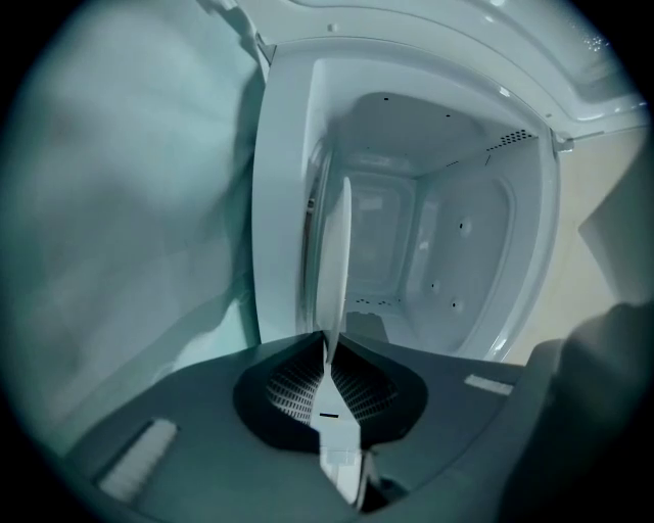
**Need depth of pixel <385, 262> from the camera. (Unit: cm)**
35.0 cm

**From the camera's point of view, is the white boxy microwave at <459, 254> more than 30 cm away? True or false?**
false

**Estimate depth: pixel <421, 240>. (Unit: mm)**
290 mm

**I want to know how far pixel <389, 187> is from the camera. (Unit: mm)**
289 mm

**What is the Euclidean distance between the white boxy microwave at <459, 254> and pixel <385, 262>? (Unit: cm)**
17.3 cm

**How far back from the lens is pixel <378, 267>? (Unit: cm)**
35.6 cm

